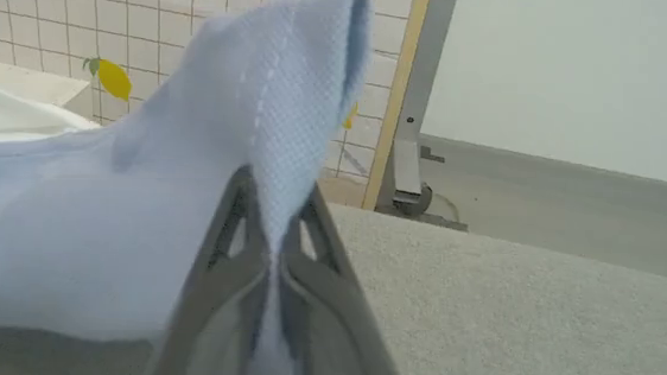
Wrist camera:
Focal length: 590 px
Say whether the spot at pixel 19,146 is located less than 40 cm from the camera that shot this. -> yes
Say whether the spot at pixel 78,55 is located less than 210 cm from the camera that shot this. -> yes
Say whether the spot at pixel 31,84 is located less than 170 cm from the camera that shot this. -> yes
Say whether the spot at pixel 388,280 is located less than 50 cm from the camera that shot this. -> yes
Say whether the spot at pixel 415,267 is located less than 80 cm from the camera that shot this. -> yes
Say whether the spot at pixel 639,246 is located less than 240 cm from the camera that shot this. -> yes
